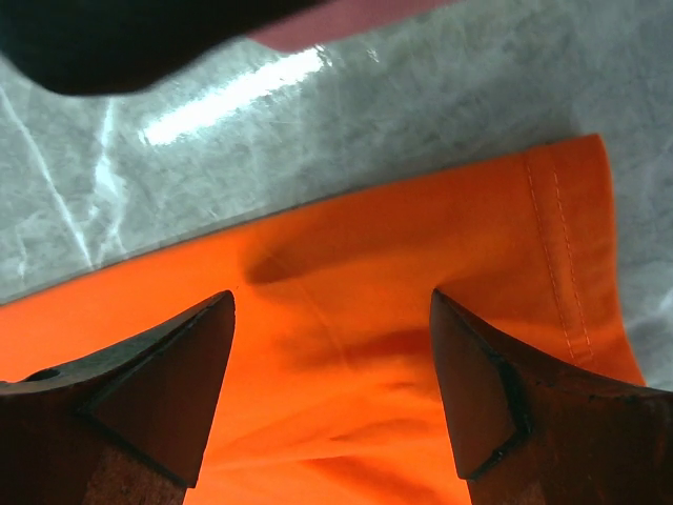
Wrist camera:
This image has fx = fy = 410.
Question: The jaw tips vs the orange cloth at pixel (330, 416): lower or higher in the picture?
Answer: In the picture, the jaw tips appear higher than the orange cloth at pixel (330, 416).

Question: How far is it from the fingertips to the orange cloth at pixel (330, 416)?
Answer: I estimate 6.1 cm.

